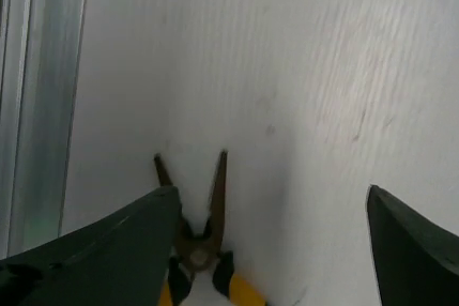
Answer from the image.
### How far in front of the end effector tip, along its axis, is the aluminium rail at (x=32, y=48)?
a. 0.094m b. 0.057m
a

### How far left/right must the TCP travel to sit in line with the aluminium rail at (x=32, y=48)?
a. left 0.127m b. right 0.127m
a

